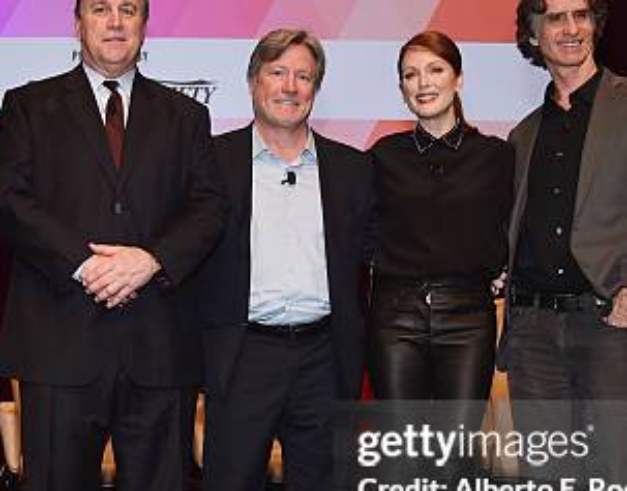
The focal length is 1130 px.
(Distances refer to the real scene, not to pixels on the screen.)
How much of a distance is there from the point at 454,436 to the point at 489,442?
168 centimetres

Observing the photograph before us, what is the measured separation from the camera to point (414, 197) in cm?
291

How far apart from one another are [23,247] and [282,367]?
0.71 m

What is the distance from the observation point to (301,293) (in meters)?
2.84

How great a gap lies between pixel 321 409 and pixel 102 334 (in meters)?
0.61

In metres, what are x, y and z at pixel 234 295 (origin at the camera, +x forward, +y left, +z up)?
(2.81, 0.20, -0.12)

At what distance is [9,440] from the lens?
4.06m

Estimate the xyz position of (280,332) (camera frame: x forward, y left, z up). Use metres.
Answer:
(2.83, 0.08, -0.22)

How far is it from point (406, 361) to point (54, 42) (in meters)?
2.93

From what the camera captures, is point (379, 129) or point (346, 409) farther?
point (379, 129)

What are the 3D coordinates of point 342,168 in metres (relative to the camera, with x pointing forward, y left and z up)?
(2.95, -0.07, 0.20)

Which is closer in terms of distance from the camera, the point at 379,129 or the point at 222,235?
the point at 222,235

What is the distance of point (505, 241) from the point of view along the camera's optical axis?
2.99 metres

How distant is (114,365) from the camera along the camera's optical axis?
2582 millimetres

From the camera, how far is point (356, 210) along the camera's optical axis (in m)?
2.94

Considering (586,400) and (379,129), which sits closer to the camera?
(586,400)

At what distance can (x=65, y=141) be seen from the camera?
267 centimetres

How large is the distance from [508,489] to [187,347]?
2645 mm

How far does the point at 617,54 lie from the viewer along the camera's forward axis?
636 cm

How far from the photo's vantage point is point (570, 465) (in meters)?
2.81

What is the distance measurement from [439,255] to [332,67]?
2548mm
